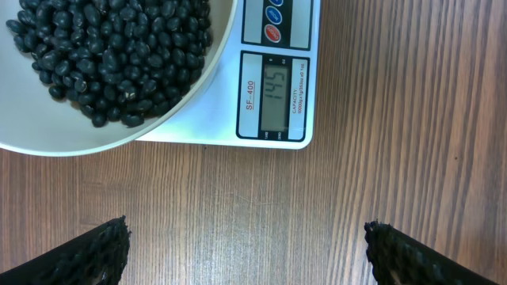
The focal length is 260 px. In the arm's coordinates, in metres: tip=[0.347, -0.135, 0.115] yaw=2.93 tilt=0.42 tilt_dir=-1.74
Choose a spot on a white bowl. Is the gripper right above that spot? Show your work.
White bowl: pixel (46, 129)
Going straight down, the gripper lands at: (255, 178)
Error right in the picture ~ -0.119 m
Error up in the picture ~ 0.039 m
Picture right, in the arm's axes = (cos(yaw), sin(yaw)) = (cos(2.93), sin(2.93)) = (-0.978, 0.210)
Picture up, in the arm's axes = (-sin(yaw), cos(yaw)) = (-0.210, -0.978)
Move = error right * picture right + error up * picture up = -0.119 * (-0.978, 0.210) + 0.039 * (-0.210, -0.978) = (0.108, -0.063) m
New position = tip + move = (0.347, -0.135) + (0.108, -0.063) = (0.455, -0.198) m
Distance to move = sqrt(0.108**2 + (-0.063)**2) = 0.125 m
Lined up (within 0.02 m)? 0.125 >= 0.02, so no
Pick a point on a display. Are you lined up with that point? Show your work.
Display: pixel (273, 115)
Going straight down, the gripper lands at: (255, 178)
Error right in the picture ~ 0.015 m
Error up in the picture ~ 0.051 m
Picture right, in the arm's axes = (cos(yaw), sin(yaw)) = (cos(2.93), sin(2.93)) = (-0.978, 0.210)
Picture up, in the arm's axes = (-sin(yaw), cos(yaw)) = (-0.210, -0.978)
Move = error right * picture right + error up * picture up = 0.015 * (-0.978, 0.210) + 0.051 * (-0.210, -0.978) = (-0.025, -0.047) m
New position = tip + move = (0.347, -0.135) + (-0.025, -0.047) = (0.322, -0.182) m
Distance to move = sqrt((-0.025)**2 + (-0.047)**2) = 0.053 m
Lined up (within 0.02 m)? 0.053 >= 0.02, so no
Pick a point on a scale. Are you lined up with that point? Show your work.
Scale: pixel (252, 112)
Going straight down, the gripper lands at: (255, 178)
Error right in the picture ~ -0.003 m
Error up in the picture ~ 0.055 m
Picture right, in the arm's axes = (cos(yaw), sin(yaw)) = (cos(2.93), sin(2.93)) = (-0.978, 0.210)
Picture up, in the arm's axes = (-sin(yaw), cos(yaw)) = (-0.210, -0.978)
Move = error right * picture right + error up * picture up = -0.003 * (-0.978, 0.210) + 0.055 * (-0.210, -0.978) = (-0.009, -0.054) m
New position = tip + move = (0.347, -0.135) + (-0.009, -0.054) = (0.338, -0.189) m
Distance to move = sqrt((-0.009)**2 + (-0.054)**2) = 0.055 m
Lined up (within 0.02 m)? 0.055 >= 0.02, so no
